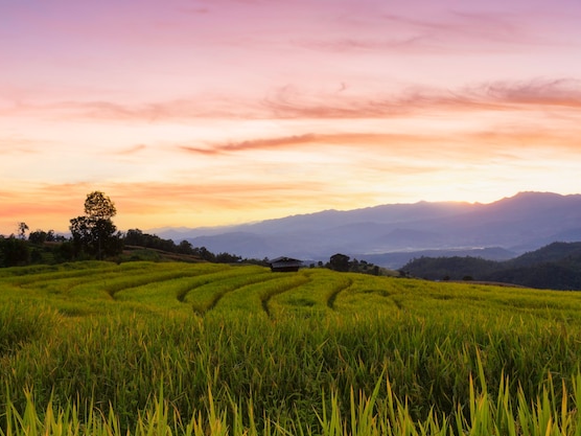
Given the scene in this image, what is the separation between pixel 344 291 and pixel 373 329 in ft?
112

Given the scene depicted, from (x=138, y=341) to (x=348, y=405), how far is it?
9.99 feet

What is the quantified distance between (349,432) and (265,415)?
1.01m

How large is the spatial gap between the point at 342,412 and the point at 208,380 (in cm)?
127

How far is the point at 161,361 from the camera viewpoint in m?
5.28

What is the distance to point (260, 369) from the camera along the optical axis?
495 cm

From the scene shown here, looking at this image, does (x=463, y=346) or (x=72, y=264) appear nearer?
(x=463, y=346)

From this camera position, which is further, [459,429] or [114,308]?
[114,308]

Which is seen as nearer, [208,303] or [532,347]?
[532,347]

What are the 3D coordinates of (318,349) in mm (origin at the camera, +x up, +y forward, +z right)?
(-1442, 5285, 302)

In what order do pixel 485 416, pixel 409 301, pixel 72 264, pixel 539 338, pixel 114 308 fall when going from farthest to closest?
1. pixel 72 264
2. pixel 409 301
3. pixel 114 308
4. pixel 539 338
5. pixel 485 416

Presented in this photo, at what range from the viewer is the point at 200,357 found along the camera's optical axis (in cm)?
509

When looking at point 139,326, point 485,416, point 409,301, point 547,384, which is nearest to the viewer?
point 485,416

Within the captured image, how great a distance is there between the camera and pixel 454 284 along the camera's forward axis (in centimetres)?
4838

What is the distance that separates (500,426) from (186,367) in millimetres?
3192

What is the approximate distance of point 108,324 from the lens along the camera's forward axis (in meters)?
7.95

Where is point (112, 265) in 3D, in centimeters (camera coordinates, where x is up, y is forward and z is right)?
(-622, 6366, -2349)

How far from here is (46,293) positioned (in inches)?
1502

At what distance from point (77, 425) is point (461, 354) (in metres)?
3.58

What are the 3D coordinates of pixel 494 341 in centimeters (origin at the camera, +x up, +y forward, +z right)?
(-140, 549, 232)

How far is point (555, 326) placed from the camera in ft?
19.9

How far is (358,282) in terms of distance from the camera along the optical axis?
1834 inches

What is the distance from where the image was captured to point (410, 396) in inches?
173
